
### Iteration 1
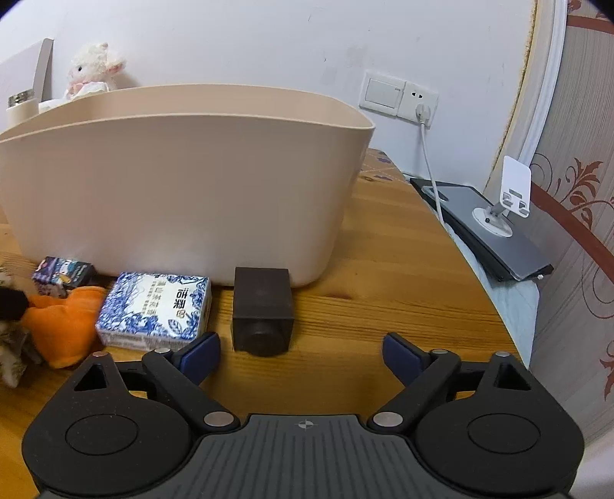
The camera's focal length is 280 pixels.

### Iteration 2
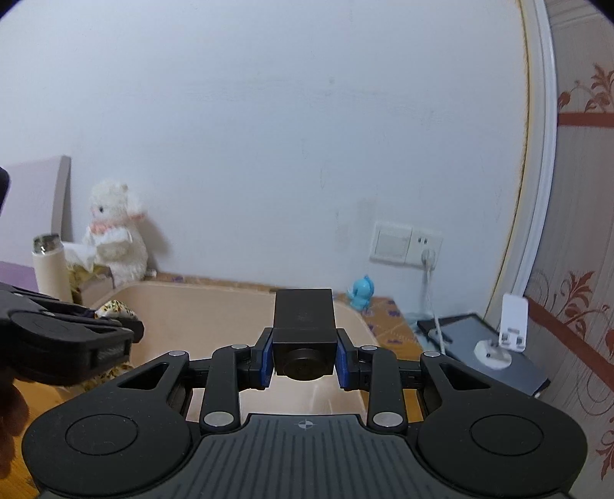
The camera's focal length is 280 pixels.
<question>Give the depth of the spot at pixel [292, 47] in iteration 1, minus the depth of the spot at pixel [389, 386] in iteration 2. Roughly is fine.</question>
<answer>15in</answer>
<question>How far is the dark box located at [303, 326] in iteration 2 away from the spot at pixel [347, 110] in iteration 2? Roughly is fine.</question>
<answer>roughly 21in</answer>
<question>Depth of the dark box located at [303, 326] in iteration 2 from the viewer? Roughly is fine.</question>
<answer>roughly 5in</answer>
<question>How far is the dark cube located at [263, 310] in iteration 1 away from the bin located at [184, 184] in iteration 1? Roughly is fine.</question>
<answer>roughly 3in</answer>
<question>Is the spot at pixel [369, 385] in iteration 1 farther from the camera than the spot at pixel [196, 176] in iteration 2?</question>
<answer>no</answer>
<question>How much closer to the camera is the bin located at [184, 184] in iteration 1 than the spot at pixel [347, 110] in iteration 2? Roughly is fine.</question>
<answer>15in</answer>
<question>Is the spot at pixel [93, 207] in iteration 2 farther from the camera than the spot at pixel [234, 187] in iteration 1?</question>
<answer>yes</answer>
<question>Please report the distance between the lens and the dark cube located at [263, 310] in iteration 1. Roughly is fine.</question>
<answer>roughly 6in</answer>
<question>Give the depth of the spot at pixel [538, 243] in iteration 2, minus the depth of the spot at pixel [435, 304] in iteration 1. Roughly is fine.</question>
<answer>14in</answer>
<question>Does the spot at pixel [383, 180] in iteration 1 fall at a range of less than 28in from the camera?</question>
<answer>yes</answer>
